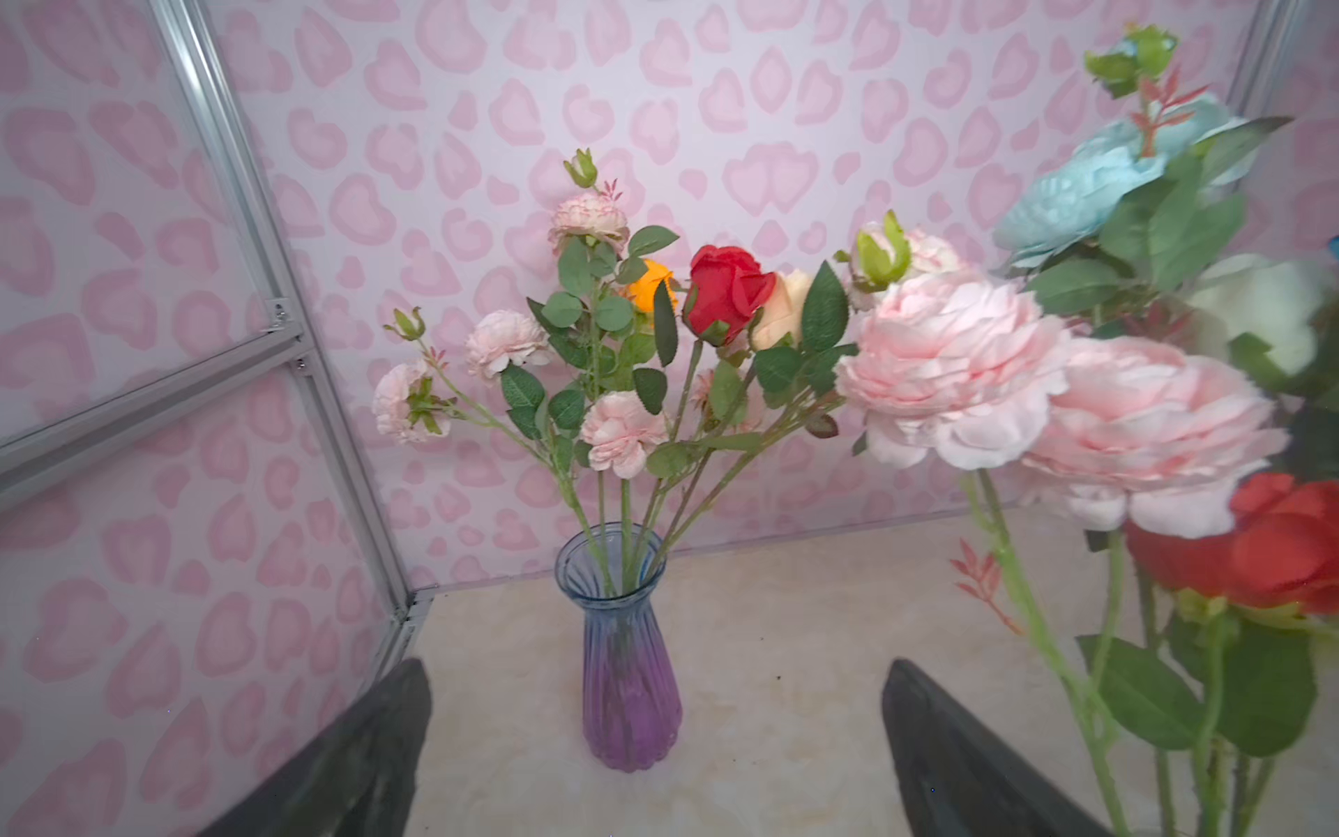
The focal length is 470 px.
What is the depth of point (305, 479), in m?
0.582
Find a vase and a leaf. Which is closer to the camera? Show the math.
Vase: pixel (630, 690), depth: about 44.2 cm
Leaf: pixel (648, 379), depth: about 32.9 cm
Comparison: 32.9 < 44.2
Closer: leaf
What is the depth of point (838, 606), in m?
0.624
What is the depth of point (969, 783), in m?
0.069
